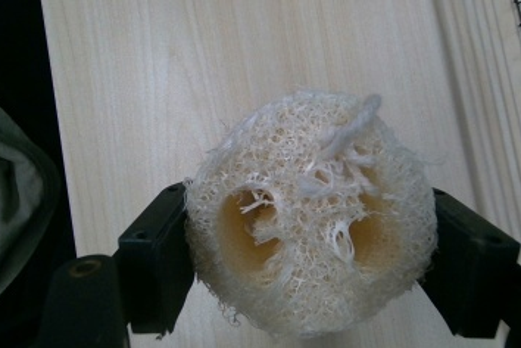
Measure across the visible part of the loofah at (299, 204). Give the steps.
Physical size ~ 4.9 cm
Edge pixels: (247, 120), (369, 316)
Size in the image = sqrt((369 - 247)**2 + (316 - 120)**2) = 231 px
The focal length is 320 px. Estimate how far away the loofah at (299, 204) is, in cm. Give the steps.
Depth = focal length * physical size / size in the image = 320 * 4.9 / 231 = 6.8 cm
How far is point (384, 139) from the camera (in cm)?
6.5
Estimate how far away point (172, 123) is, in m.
0.172
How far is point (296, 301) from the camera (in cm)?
6.8
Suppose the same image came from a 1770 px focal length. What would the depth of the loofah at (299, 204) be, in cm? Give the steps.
Depth = focal length * physical size / size in the image = 1770 * 4.9 / 231 = 37.5 cm
